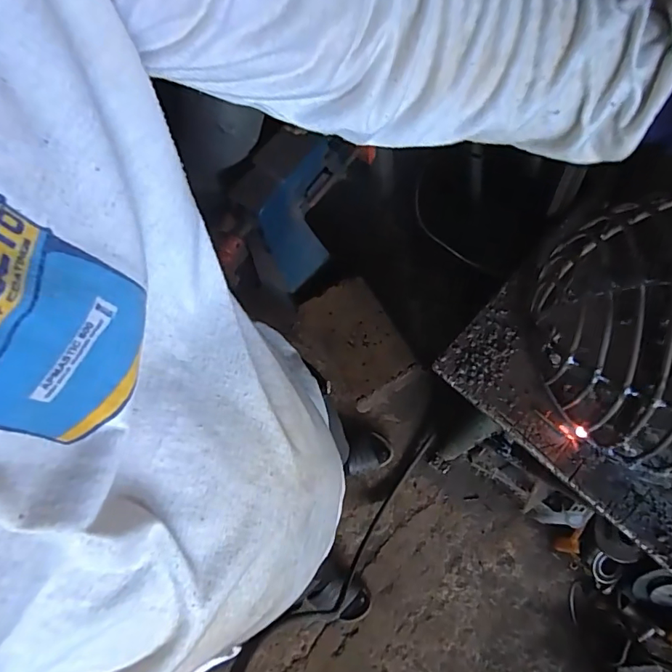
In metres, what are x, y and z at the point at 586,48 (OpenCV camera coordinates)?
(0.135, -0.151, 0.250)

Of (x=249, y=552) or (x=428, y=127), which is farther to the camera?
(x=428, y=127)

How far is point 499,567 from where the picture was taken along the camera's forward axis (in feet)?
3.58

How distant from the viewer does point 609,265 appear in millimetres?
310

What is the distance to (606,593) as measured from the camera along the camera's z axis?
99.5 cm

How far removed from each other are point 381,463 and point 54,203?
110.2cm

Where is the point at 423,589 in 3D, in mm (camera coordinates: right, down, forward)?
(222, 634, 1102)

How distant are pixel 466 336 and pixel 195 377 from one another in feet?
0.73

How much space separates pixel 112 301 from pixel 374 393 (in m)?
0.99

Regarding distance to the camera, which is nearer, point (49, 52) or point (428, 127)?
point (49, 52)

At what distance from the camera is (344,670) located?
1.07 meters

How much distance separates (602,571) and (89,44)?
4.119 feet

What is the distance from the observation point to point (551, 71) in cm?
25.8

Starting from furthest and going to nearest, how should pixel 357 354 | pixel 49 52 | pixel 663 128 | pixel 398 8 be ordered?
pixel 357 354 → pixel 663 128 → pixel 398 8 → pixel 49 52

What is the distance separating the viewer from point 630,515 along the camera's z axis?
0.33 meters

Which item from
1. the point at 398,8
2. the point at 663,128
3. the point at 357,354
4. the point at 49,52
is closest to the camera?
the point at 49,52

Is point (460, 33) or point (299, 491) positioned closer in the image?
point (460, 33)

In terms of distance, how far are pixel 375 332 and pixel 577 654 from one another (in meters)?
0.92

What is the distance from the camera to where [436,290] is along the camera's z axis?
1271mm

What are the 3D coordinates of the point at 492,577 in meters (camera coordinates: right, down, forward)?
(0.394, 0.607, 1.085)

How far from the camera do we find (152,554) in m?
0.23

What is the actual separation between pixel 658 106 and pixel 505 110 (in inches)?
3.29

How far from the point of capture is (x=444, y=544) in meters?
1.13
